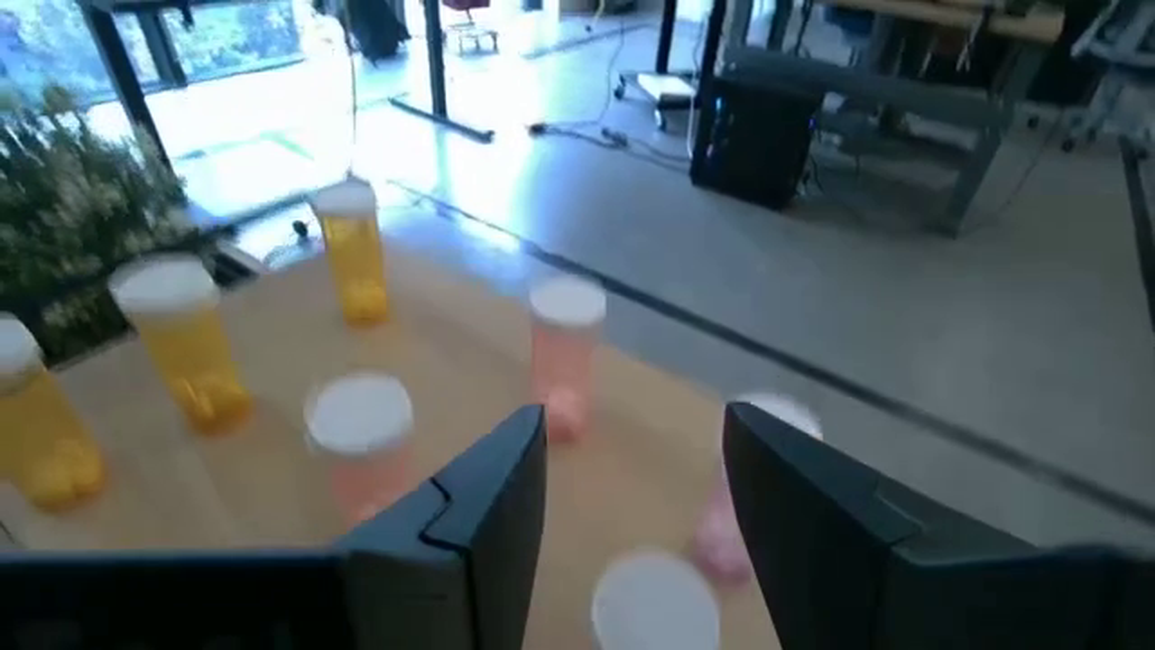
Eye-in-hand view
(1) Which of these is closer to the viewer: the light pink bottle at [567, 298] or the white cap at [358, 412]?
Solution: white cap
(2) Is the width of the white cap at [358, 412] above 4 cm? (yes/no)
Solution: No.
(3) Could you tell me the width of the light pink bottle at [567, 298]? [centimetres] Just the number.
Solution: 2.2
